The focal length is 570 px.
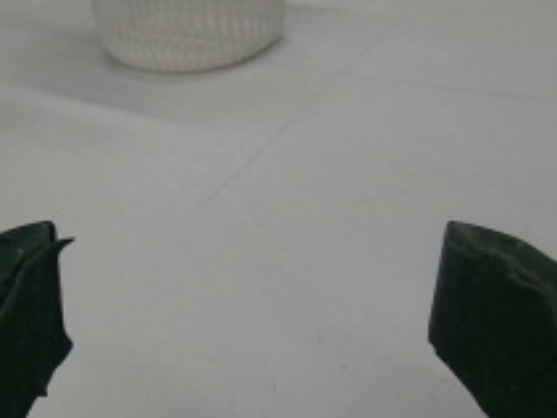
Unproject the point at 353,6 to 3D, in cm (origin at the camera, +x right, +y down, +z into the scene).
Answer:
(4.9, -13.8, 41.1)

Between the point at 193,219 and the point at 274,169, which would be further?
the point at 274,169

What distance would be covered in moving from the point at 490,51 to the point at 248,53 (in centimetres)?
13.2

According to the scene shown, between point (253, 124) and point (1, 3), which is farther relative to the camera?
point (1, 3)

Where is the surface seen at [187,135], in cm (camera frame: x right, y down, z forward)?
(-4.6, -3.7, 28.8)

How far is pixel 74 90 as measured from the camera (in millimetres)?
345

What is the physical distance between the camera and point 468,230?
0.100m

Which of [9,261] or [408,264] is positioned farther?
[408,264]

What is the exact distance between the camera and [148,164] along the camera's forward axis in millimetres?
269

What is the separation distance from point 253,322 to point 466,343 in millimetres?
100

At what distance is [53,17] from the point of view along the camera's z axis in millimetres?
468

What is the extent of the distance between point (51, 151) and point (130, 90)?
70 millimetres

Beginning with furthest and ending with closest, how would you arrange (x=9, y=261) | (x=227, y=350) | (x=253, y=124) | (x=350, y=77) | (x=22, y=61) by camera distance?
(x=22, y=61) → (x=350, y=77) → (x=253, y=124) → (x=227, y=350) → (x=9, y=261)

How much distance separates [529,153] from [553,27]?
13.6 cm

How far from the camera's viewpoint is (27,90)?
353mm

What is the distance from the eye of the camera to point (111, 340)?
0.183 metres

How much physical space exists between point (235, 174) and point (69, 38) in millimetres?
248

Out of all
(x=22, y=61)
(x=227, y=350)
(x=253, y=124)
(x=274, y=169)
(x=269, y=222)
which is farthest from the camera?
(x=22, y=61)

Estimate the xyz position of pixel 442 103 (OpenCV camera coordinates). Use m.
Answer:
(0.077, -0.050, 0.289)

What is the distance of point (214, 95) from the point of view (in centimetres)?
31.9

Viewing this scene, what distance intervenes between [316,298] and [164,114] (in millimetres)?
159

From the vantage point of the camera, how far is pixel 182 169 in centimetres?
26.3

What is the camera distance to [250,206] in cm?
23.6
